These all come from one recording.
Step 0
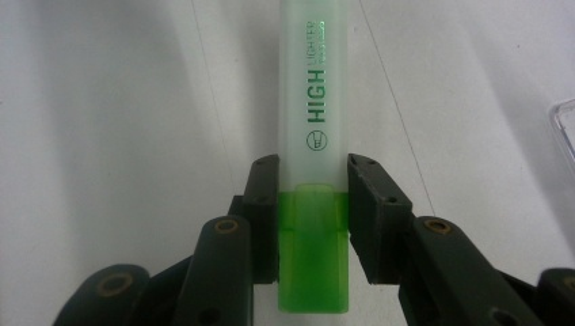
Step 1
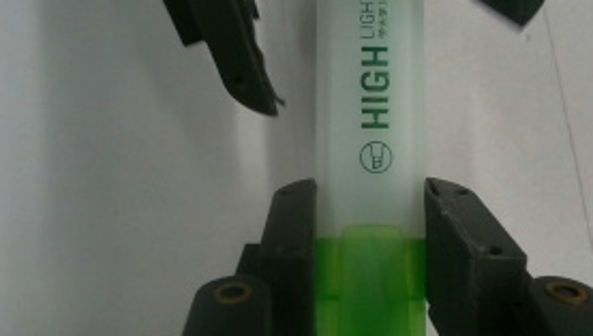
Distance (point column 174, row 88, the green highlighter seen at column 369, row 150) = 0.09 m
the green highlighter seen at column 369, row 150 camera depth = 0.08 m
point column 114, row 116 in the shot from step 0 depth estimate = 0.14 m
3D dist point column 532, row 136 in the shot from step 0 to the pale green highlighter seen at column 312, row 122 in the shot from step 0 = 0.14 m
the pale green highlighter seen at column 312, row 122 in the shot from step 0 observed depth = 0.08 m
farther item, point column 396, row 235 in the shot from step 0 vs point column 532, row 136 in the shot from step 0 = Point column 532, row 136 in the shot from step 0
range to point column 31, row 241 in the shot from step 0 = 0.13 m
